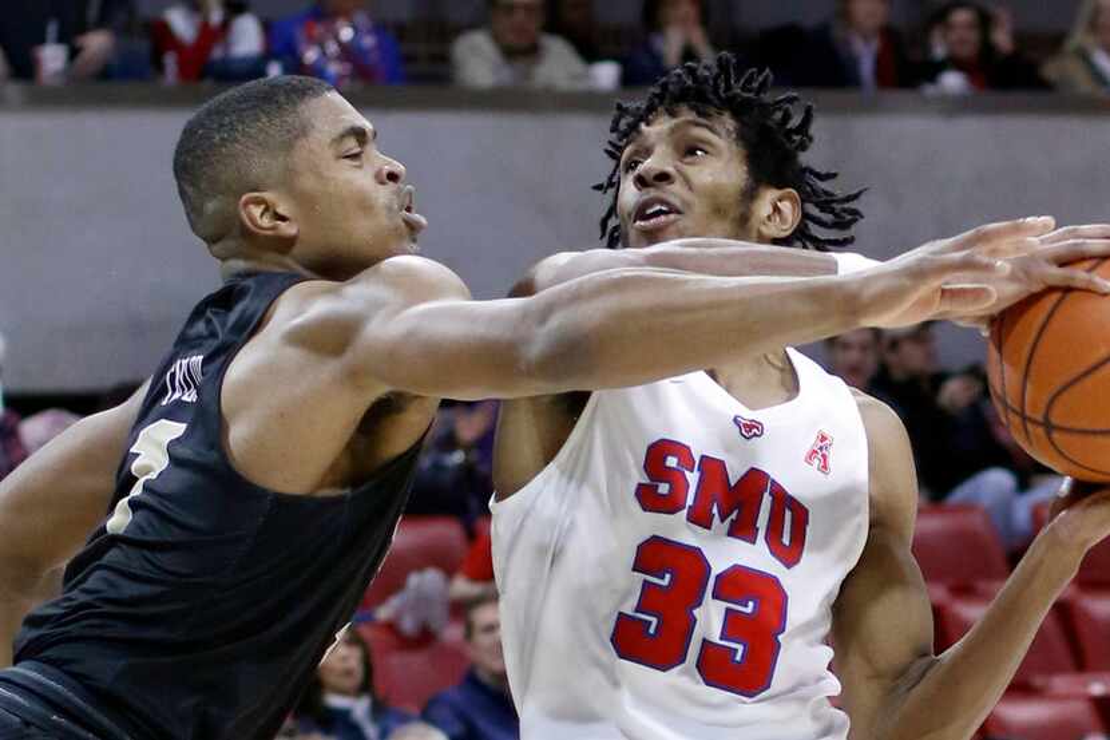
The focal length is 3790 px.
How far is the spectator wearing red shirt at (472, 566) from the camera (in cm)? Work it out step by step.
Opposite edges: (481, 527), (487, 596)
Real span ≈ 25.4 cm
Apparent span = √((487 - 481)² + (596 - 527)²) = 69 px
Distance = focal length × real span / apparent span = 3790 × 25.4 / 69 = 1395.2 cm
